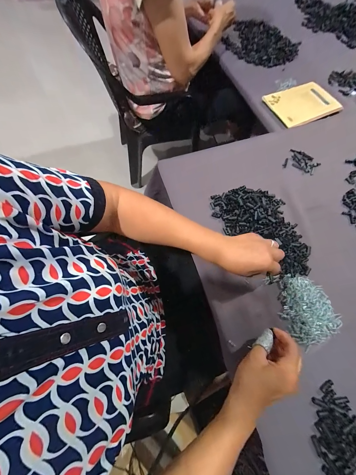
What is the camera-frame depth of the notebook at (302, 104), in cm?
60.6
